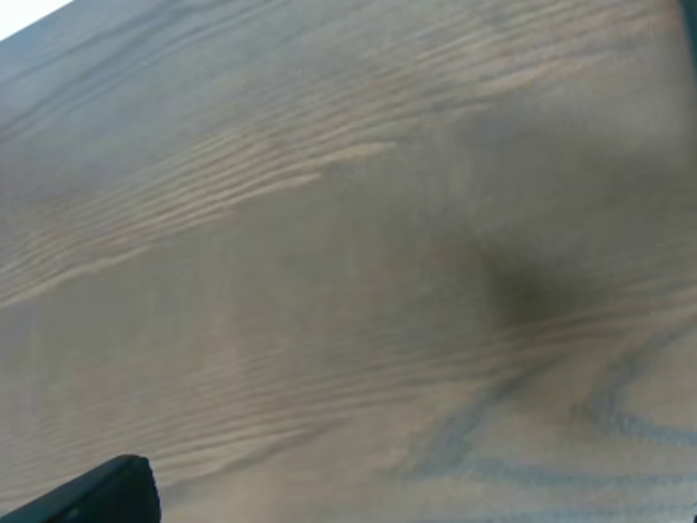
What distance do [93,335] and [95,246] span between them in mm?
81

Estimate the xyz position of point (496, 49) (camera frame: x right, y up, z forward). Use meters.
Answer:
(0.107, 0.152, 0.416)

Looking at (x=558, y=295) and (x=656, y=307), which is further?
(x=558, y=295)

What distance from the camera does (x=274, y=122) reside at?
1.601 feet

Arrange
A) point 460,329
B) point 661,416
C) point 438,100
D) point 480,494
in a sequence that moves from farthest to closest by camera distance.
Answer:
point 438,100
point 460,329
point 480,494
point 661,416

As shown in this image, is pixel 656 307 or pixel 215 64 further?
pixel 215 64

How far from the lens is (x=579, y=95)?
0.375 m

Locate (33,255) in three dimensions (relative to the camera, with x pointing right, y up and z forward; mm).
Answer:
(-278, 5, 565)

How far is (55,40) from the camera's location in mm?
671

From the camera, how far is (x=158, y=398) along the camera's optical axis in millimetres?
445

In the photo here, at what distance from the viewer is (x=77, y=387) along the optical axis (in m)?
0.486

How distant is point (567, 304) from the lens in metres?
0.333

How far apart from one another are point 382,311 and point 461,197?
0.092m

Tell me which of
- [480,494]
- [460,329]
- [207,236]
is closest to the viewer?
[480,494]

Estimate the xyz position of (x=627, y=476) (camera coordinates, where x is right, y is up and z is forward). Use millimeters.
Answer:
(146, -113, 288)

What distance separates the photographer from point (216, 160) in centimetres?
50.2

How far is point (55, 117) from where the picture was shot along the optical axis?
0.622 metres

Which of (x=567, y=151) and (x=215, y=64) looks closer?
(x=567, y=151)

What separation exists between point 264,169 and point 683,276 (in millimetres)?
312

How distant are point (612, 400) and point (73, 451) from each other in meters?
0.390

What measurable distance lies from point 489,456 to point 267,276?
0.204 meters

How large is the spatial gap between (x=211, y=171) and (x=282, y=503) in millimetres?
268

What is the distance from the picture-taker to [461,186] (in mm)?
391
